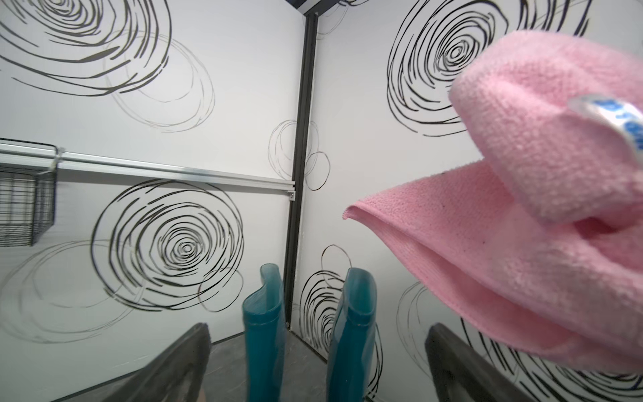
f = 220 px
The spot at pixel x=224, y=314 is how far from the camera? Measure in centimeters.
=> I'd say 64.4 cm.
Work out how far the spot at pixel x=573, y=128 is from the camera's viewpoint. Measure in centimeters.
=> I'd say 7.9 cm.
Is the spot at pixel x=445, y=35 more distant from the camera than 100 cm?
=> no
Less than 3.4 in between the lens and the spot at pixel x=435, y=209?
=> no
